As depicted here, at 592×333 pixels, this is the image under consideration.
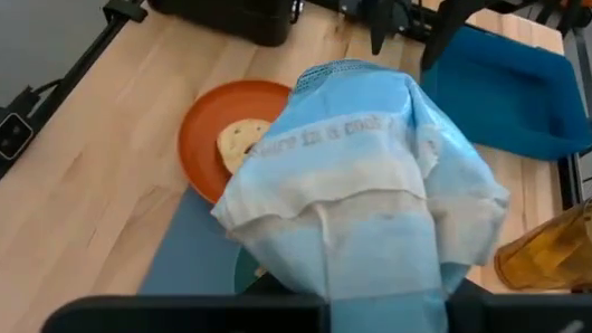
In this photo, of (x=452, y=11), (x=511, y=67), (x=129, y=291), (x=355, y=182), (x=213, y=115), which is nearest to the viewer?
(x=355, y=182)

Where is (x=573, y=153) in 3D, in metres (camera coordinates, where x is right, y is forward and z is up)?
(0.444, 0.555, 0.021)

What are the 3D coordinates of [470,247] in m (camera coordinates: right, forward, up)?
(0.035, 0.070, -0.016)

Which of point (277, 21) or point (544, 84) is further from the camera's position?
point (544, 84)

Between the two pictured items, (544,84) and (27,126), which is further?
(544,84)

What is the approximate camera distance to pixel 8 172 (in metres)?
0.430

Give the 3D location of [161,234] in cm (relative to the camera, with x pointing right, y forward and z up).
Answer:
(-15.4, 42.5, -7.7)

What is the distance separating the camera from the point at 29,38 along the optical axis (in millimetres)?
1474

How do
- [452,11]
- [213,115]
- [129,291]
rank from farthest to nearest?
[213,115] → [129,291] → [452,11]

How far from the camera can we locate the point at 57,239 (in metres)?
0.406

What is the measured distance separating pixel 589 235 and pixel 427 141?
0.372m

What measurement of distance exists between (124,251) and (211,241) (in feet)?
0.307

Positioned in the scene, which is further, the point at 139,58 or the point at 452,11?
the point at 139,58

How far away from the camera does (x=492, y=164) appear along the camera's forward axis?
0.548m

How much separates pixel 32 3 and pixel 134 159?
157.7cm

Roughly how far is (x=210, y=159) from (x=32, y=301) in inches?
9.00

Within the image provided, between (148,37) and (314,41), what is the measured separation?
26.0 centimetres

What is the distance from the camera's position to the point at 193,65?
1.773 feet

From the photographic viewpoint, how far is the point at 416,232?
66 millimetres

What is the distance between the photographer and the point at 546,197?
537 millimetres

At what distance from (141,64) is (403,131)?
0.529 meters

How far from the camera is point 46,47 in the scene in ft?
4.812

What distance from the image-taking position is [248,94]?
0.499m
